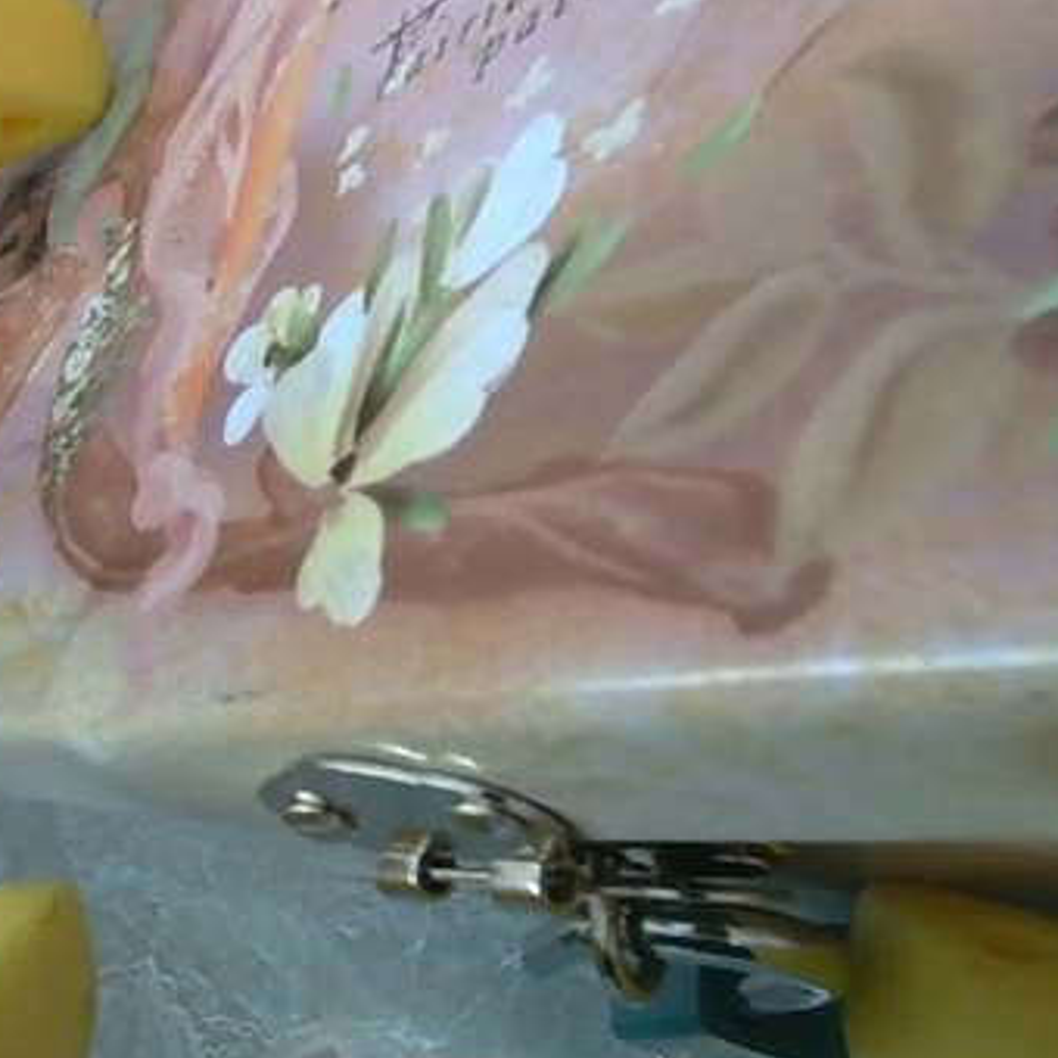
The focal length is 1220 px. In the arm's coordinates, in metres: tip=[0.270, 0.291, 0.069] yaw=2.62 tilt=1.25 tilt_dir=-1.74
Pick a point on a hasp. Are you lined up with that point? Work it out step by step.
Hasp: pixel (390, 819)
Where the gripper would land if lowered straight down: (468, 939)
Error right in the picture ≈ 0.015 m, ignoring height (the point only appears left of the landing spot because of the viewpoint)
Error up in the picture ≈ 0.000 m
Picture right, in the arm's axes = (cos(yaw), sin(yaw)) = (cos(2.62), sin(2.62)) = (-0.867, 0.498)
Picture up, in the arm's axes = (-sin(yaw), cos(yaw)) = (-0.498, -0.867)
Move = error right × picture right + error up × picture up = 0.015 × (-0.867, 0.498) + 0.000 × (-0.498, -0.867) = (-0.013, 0.007) m
New position = tip + move = (0.270, 0.291) + (-0.013, 0.007) = (0.257, 0.298) m
Distance to move = √((-0.013)² + 0.007²) = 0.015 m
Lined up (within 0.02 m)? 0.015 < 0.02, so yes
